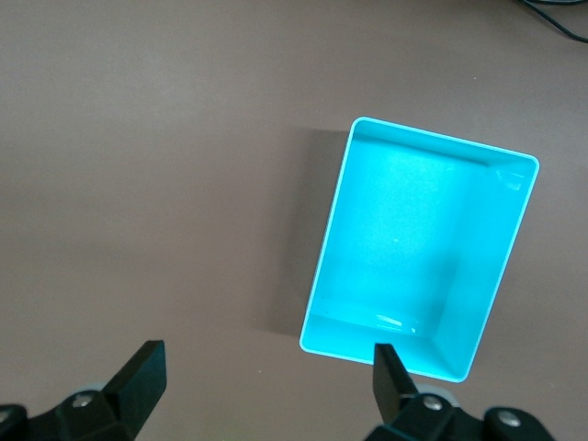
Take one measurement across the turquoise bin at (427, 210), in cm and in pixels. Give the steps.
Real size ~ 25.0 cm
Edges: (326, 231), (502, 273)
Size in the image = sqrt((502 - 326)**2 + (273 - 231)**2) = 181 px
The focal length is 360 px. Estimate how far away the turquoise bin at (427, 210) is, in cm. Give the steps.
Depth = focal length * real size / size in the image = 360 * 25.0 / 181 = 49.7 cm
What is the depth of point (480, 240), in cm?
52.8
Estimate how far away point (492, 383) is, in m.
0.60
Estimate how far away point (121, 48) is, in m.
0.52
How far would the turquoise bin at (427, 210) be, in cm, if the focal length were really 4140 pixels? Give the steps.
Depth = focal length * real size / size in the image = 4140 * 25.0 / 181 = 571.8 cm
